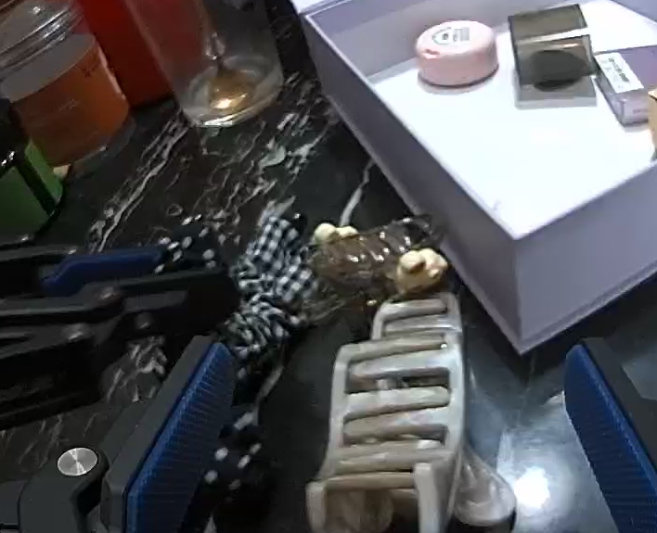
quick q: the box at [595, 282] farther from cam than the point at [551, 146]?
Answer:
no
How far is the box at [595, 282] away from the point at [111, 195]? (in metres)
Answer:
~0.292 m
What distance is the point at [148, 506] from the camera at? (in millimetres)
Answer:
I'd estimate 81 mm.
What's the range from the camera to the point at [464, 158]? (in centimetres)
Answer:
Around 27.5 cm.
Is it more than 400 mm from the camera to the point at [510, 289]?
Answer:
no
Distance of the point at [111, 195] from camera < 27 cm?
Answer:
no
